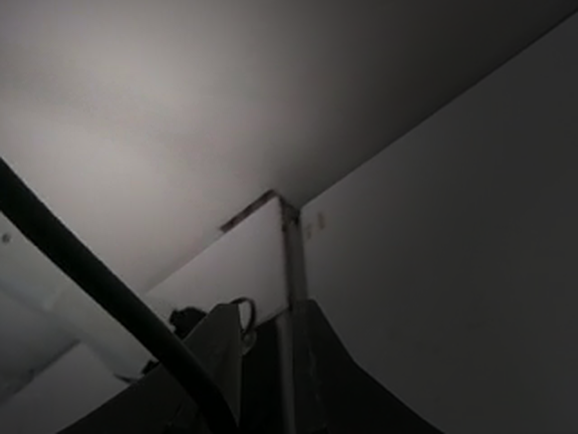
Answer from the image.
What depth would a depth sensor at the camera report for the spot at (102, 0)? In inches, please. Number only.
29.4
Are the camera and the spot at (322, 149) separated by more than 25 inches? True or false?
true
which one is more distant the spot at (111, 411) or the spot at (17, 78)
spot at (17, 78)
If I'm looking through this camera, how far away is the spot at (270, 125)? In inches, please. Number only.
33.7
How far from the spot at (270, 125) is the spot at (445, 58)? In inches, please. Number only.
8.6
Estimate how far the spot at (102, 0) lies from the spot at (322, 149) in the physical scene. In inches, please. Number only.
12.1
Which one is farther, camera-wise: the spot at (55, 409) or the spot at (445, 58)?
spot at (55, 409)
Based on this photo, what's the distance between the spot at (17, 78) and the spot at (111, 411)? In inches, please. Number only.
30.5
